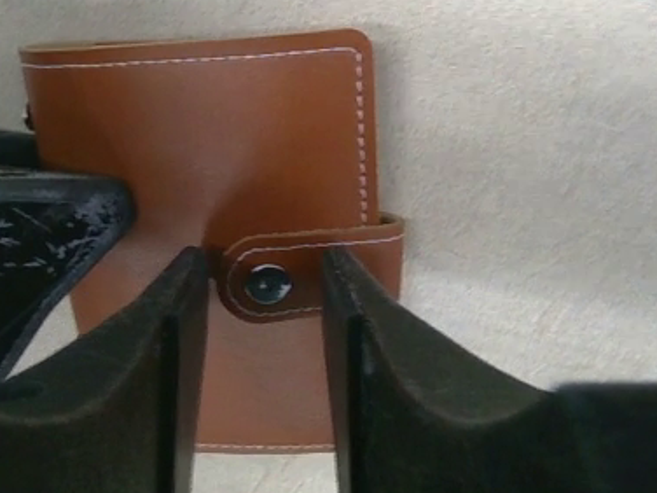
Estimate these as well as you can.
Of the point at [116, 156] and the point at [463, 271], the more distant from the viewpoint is the point at [463, 271].
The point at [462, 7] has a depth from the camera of 14 centimeters.
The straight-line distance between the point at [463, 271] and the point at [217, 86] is 7 centimeters.
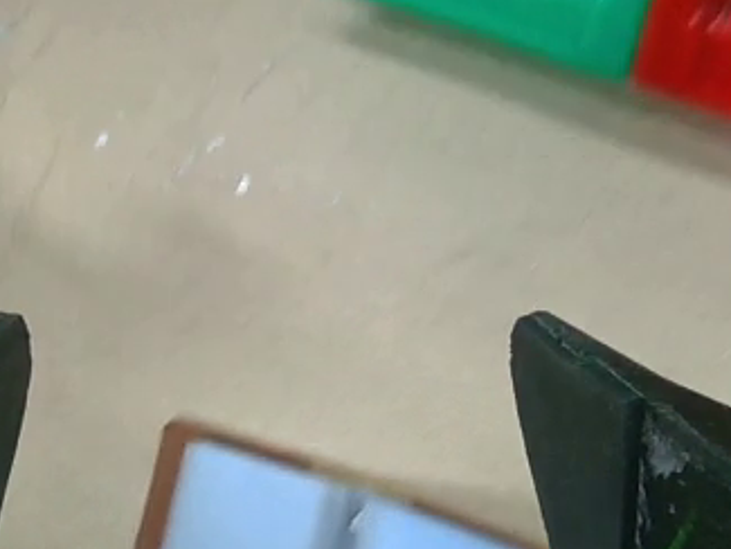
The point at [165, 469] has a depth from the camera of 32 centimeters.
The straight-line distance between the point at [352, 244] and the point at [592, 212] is 8 centimeters.
